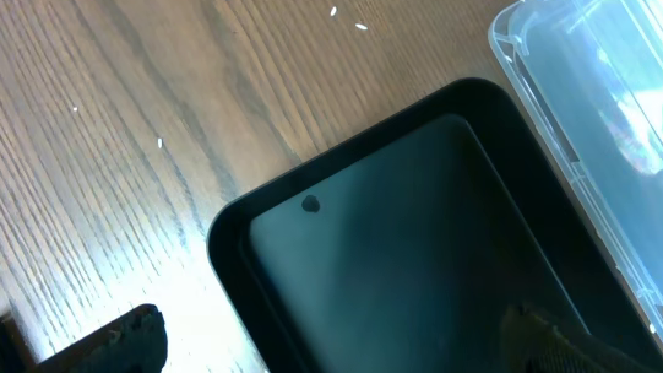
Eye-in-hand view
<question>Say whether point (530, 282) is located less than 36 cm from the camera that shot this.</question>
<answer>yep</answer>
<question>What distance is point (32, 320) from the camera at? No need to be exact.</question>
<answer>~24 cm</answer>
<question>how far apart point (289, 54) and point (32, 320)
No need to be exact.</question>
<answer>~23 cm</answer>
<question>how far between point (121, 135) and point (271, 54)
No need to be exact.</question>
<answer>~11 cm</answer>
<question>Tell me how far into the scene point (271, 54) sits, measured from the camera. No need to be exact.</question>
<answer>~26 cm</answer>
